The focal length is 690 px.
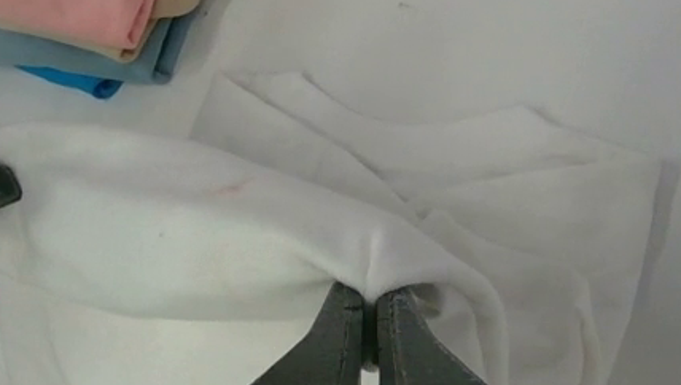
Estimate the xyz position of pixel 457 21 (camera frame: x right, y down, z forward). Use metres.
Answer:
(0.060, -0.088, 0.353)

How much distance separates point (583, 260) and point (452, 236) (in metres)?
0.058

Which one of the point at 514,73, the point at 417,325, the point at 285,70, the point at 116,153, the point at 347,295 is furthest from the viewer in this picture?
the point at 285,70

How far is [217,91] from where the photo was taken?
419mm

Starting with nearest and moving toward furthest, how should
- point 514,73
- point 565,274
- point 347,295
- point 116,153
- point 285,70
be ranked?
point 347,295 < point 116,153 < point 565,274 < point 514,73 < point 285,70

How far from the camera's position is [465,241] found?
302mm

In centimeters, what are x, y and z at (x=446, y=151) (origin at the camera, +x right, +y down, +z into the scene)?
(5.1, -1.9, 32.7)

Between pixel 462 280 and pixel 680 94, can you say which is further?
pixel 680 94

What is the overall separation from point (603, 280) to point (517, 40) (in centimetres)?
12.7

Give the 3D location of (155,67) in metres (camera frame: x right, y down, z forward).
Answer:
(-0.116, -0.079, 0.445)

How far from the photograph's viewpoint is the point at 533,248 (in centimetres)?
28.9

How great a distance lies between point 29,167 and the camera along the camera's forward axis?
0.272m

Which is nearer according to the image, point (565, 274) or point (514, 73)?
point (565, 274)

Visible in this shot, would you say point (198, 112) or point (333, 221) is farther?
point (198, 112)

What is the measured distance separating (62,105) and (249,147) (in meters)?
0.176

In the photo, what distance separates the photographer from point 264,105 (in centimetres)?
39.5

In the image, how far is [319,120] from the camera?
0.374 m

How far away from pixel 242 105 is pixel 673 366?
0.266 metres

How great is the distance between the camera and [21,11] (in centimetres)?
42.1

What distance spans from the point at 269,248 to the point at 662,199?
0.597 ft

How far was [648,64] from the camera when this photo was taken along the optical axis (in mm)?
294

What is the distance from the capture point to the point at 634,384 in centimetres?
25.1

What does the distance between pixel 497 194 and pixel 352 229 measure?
17.6 centimetres
